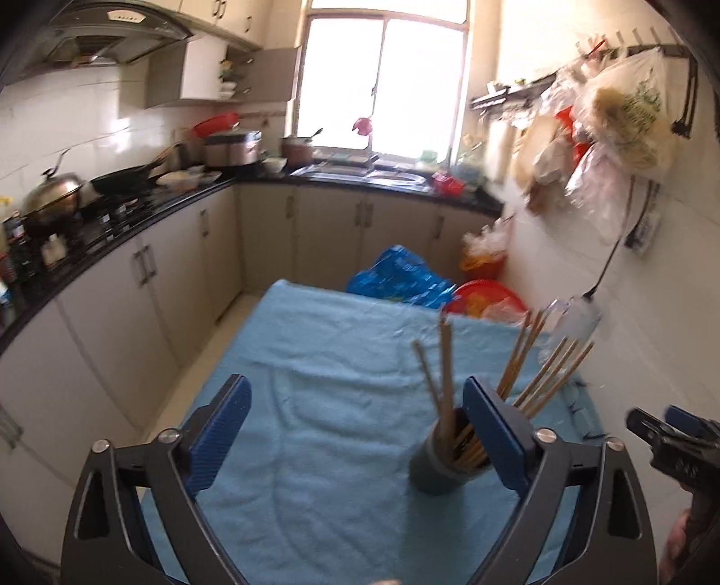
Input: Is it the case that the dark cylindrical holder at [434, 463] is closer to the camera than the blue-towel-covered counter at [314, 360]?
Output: yes
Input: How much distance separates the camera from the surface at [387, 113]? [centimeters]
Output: 155.9 cm
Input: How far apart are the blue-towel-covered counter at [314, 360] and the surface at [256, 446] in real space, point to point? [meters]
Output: 0.170 m
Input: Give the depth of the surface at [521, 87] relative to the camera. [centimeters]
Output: 73.0 cm
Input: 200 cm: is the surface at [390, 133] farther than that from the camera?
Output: no
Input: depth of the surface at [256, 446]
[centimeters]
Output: 29.1 cm
